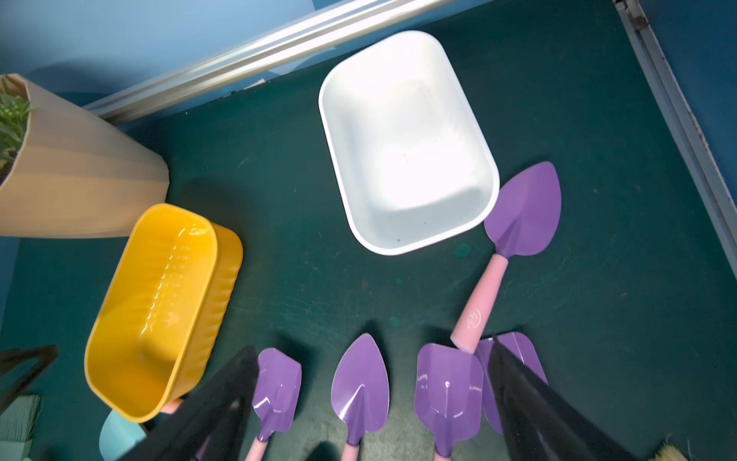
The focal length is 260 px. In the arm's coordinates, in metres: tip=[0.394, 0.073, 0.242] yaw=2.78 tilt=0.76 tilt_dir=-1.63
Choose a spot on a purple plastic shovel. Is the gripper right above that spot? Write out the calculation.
Purple plastic shovel: pixel (520, 224)
Spot straight below the gripper: (421, 315)
Error right in the picture ≈ 0.115 m
Error up in the picture ≈ 0.096 m
Picture right, in the arm's axes = (cos(yaw), sin(yaw)) = (cos(2.78), sin(2.78)) = (-0.935, 0.354)
Picture up, in the arm's axes = (-sin(yaw), cos(yaw)) = (-0.354, -0.935)
Move = error right × picture right + error up × picture up = 0.115 × (-0.935, 0.354) + 0.096 × (-0.354, -0.935) = (-0.142, -0.049) m
Goal = tip + move = (0.394, 0.073) + (-0.142, -0.049) = (0.252, 0.024) m
Distance to move = √((-0.142)² + (-0.049)²) = 0.150 m
Lined up (within 0.02 m)? 0.150 ≥ 0.02, so no
